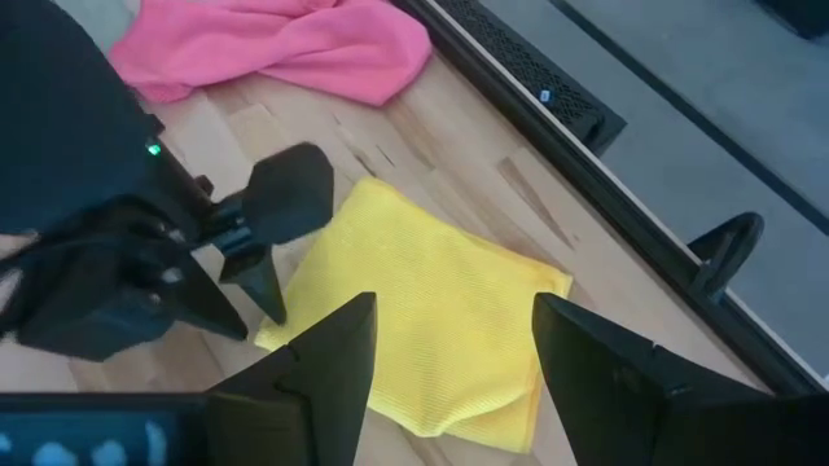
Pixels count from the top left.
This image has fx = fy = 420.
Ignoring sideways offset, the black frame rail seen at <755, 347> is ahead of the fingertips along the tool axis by 17.4 centimetres.
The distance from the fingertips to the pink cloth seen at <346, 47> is 36.6 centimetres.
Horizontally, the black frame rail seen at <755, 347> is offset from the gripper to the right.
